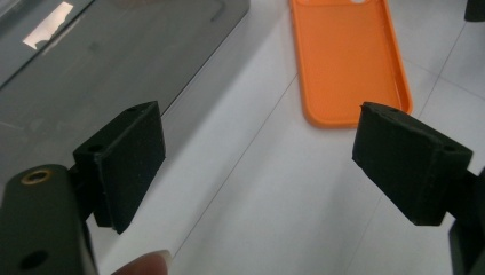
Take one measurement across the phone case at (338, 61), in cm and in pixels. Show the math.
Physical size ≈ 7.9 cm
Edges: (297, 67), (399, 54)
Size in pixels = √((399 - 297)² + (67 - 54)²) = 103 px
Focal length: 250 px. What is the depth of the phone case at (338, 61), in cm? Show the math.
Depth = focal length · physical size / size in pixels = 250 · 7.9 / 103 = 19.2 cm
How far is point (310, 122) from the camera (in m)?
0.175
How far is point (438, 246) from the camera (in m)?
0.154
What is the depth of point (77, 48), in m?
0.192
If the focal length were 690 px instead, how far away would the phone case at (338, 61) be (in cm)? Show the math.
Depth = focal length · physical size / size in pixels = 690 · 7.9 / 103 = 52.9 cm
